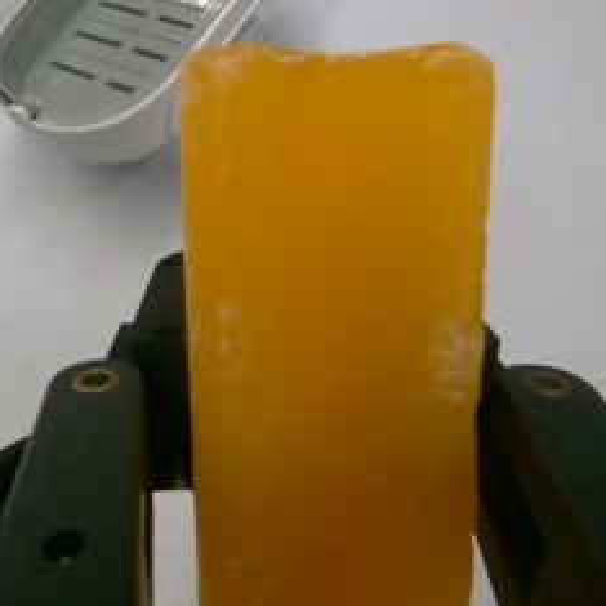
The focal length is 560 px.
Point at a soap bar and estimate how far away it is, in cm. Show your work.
Pixel: (339, 143)
Opposite edges: (189, 331), (480, 331)
Span in pixels = 480 - 189 = 291 px
True span: about 3.7 cm
Distance from the camera = focal length * true span / span in pixels = 560 * 3.7 / 291 = 7.1 cm
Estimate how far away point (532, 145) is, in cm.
23.3
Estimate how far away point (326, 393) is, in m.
0.07
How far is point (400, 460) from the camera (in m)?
0.07
